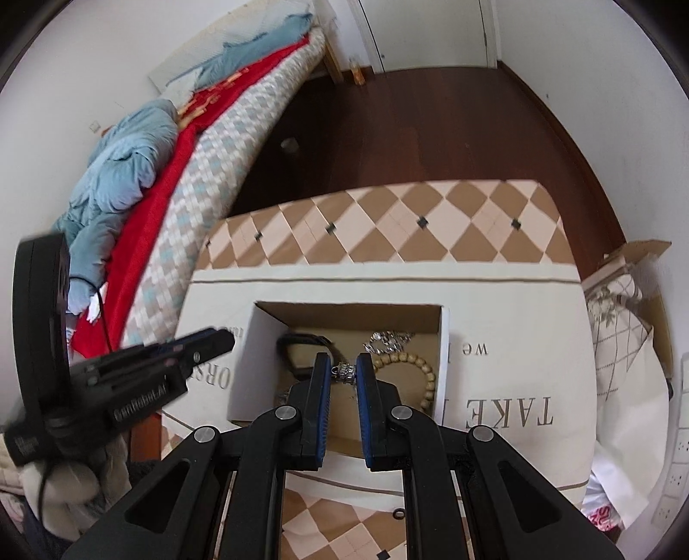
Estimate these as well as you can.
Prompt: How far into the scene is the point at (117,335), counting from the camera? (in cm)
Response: 36.7cm or so.

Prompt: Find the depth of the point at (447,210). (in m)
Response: Approximately 0.302m.

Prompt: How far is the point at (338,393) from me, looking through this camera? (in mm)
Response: It's roughly 258mm from the lens.

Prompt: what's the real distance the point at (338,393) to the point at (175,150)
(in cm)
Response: 80.3cm or so.

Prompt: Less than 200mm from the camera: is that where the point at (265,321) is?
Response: no

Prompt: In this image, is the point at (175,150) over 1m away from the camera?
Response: no

